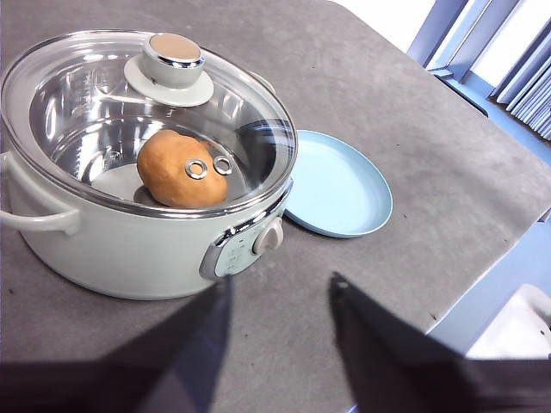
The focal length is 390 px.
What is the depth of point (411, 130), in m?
0.755
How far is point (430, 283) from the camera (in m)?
0.499
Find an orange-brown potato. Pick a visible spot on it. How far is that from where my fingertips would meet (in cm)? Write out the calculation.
Where the fingertips would meet: pixel (281, 285), depth: about 13.3 cm
Orange-brown potato: pixel (181, 169), depth: about 34.0 cm
Ahead = object depth - fingertip depth = 34.0 - 13.3 = 20.7 cm
Right of the fingertips: about -8.7 cm
Down from the fingertips: about -6.0 cm
Total distance = sqrt(ahead^2 + right^2 + down^2) = sqrt(20.7^2 + (-8.7)^2 + (-6.0)^2) = 23.2 cm
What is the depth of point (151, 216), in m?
0.265
